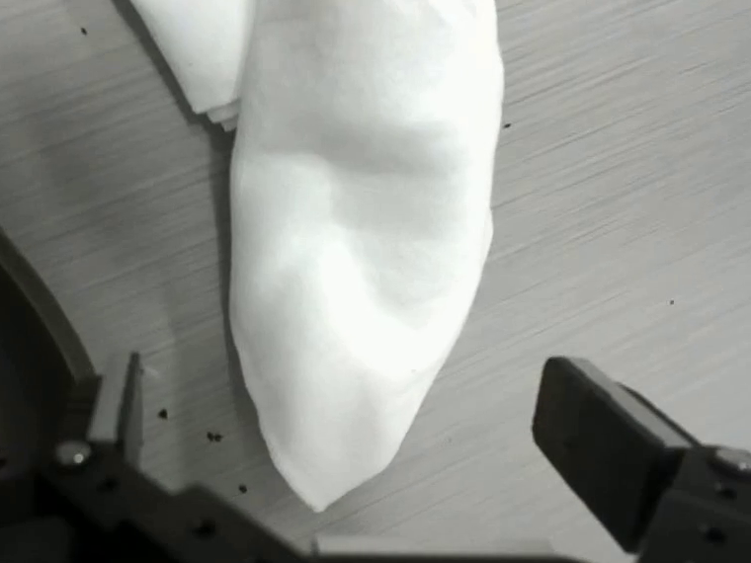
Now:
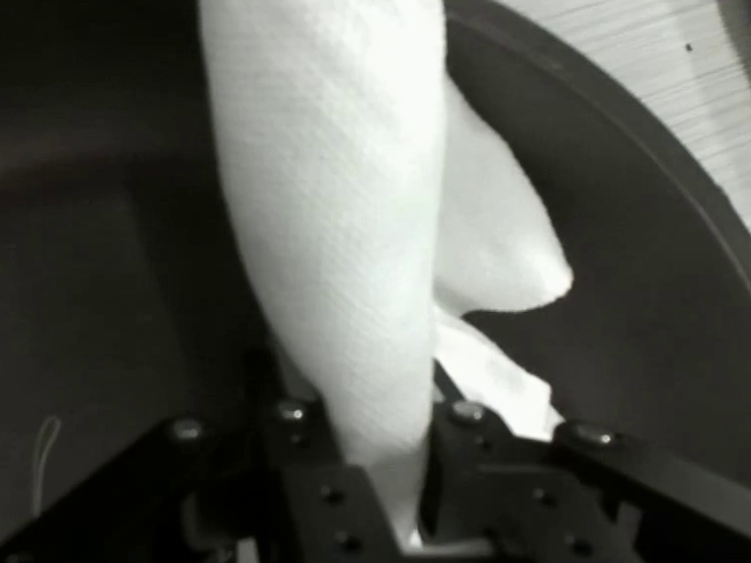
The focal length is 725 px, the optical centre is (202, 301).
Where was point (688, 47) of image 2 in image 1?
[83, 31]
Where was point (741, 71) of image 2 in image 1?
[137, 51]
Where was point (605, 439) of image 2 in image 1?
on the gripper
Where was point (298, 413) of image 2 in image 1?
on the gripper
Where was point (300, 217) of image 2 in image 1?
out of view
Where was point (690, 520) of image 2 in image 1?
on the gripper
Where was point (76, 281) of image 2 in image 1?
out of view
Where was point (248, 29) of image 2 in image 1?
out of view
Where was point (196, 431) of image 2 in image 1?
on the gripper
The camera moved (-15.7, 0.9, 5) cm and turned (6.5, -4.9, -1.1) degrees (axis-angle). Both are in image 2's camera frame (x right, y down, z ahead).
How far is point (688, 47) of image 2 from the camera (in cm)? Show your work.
In image 1: (83, 31)
Lens distortion: small
Corrected for the turn = (83, 31) rotated by (-6.5, 4.9, 1.1) degrees = (153, 122)
Shift in x = 153 - 688 = -535 px
Pixels from centre = 153 - 202 = -49 px
Depth = (focal length * move right - pixels from centre * move ahead) / shift = (725 * (-15.7) - (-49) * 5) / (-535) = (-11382.5 - (-245)) / (-535) = -11137.5 / (-535) = 20.8 cm
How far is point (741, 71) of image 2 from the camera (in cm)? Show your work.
In image 1: (137, 51)
Lens distortion: small
Corrected for the turn = (137, 51) rotated by (-6.5, 4.9, 1.1) degrees = (204, 140)
Shift in x = 204 - 741 = -537 px
Pixels from centre = 204 - 202 = 2 px
Depth = (focal length * move right - pixels from centre * move ahead) / shift = (725 * (-15.7) - 2 * 5) / (-537) = (-11382.5 - 10) / (-537) = -11392.5 / (-537) = 21.2 cm
